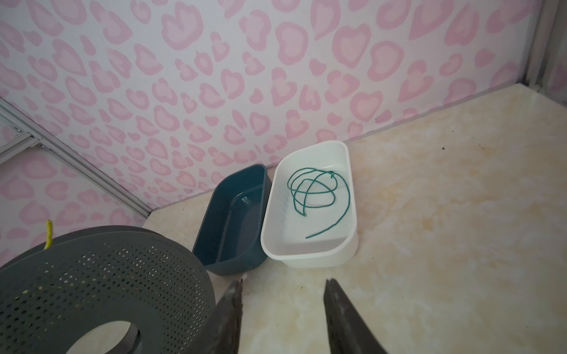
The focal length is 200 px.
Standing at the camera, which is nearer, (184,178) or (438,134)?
(438,134)

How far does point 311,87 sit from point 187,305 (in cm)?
44.2

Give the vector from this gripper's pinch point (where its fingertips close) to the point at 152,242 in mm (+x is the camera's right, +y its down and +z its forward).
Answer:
(-122, 7, 95)

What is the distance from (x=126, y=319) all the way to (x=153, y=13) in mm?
504

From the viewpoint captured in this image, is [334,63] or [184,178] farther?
[184,178]

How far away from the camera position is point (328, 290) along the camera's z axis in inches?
3.36

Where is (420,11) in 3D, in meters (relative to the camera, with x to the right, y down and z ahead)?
(0.249, -0.281, 0.357)

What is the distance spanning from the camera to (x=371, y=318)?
0.844 feet

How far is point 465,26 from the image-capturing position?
1.190ft

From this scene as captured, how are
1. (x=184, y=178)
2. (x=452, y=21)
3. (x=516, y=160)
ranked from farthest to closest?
(x=184, y=178) > (x=452, y=21) > (x=516, y=160)

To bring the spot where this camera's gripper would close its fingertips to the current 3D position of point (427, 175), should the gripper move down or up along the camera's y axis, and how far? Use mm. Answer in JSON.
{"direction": "up", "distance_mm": 56}

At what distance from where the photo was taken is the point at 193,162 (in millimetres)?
651

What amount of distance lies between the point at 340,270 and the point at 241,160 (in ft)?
1.394

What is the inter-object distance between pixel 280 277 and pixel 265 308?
0.166 ft

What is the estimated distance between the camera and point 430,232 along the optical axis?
0.288 meters

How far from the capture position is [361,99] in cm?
46.6

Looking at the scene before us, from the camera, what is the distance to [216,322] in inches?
2.65

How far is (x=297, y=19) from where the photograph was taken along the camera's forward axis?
0.384 metres

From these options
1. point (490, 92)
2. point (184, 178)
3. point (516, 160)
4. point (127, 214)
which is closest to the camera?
point (516, 160)

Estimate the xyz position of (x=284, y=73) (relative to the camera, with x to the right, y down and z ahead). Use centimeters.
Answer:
(0.6, -22.1, 44.8)

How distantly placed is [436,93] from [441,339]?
0.442 metres

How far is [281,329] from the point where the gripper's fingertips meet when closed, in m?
0.261

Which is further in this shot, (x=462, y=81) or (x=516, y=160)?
(x=462, y=81)

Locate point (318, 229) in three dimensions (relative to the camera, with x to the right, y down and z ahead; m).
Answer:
(0.068, 0.092, 0.374)

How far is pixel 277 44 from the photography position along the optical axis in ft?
1.356

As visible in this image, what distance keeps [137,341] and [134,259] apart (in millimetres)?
81

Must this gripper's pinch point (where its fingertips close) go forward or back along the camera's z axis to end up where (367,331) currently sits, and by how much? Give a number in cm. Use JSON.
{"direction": "back", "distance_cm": 3.0}
